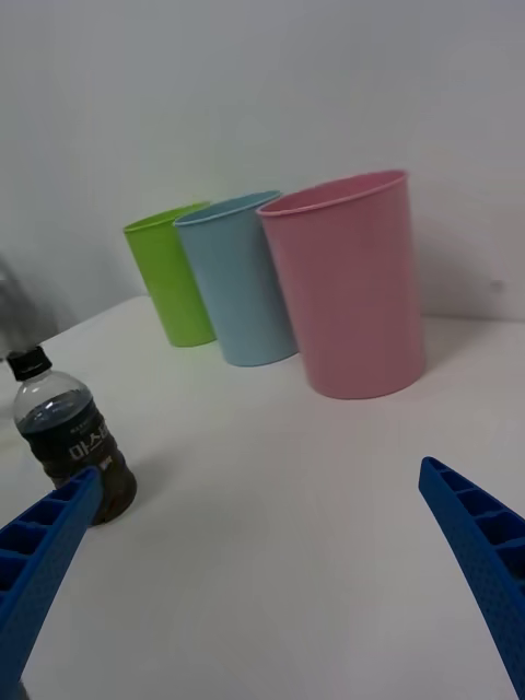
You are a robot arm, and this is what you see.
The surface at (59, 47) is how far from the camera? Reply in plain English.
Close to 92.1 cm.

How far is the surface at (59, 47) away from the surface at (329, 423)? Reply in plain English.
roughly 100.6 cm

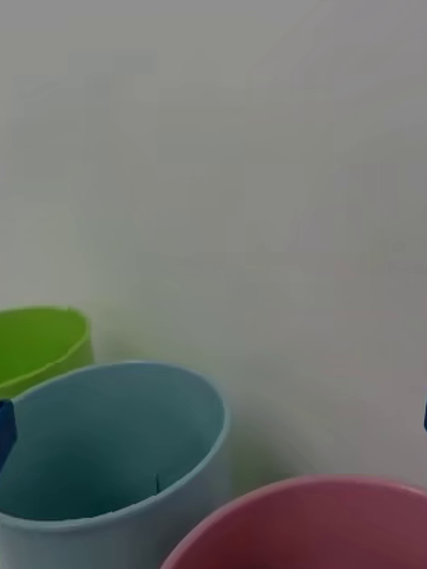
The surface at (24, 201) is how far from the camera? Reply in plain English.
Close to 63.2 cm.

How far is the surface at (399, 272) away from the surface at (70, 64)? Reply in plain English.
roughly 34.7 cm

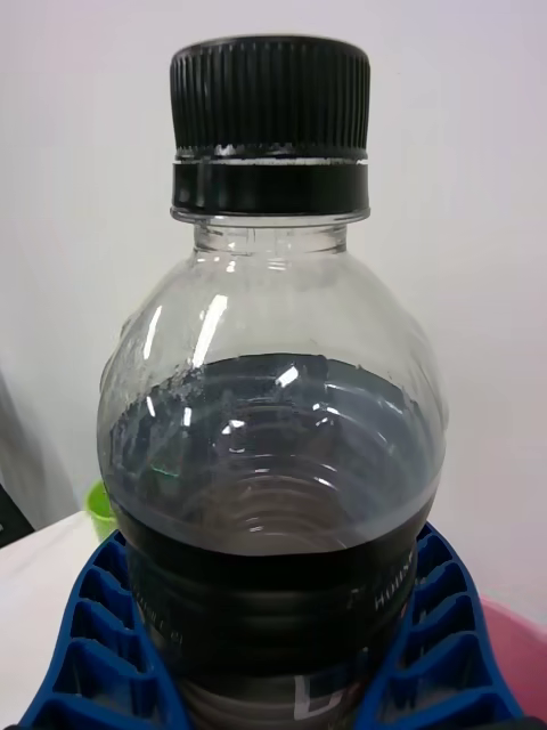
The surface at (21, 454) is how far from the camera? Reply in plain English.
Close to 200.7 cm.

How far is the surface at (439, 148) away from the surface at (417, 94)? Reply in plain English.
roughly 4.3 cm

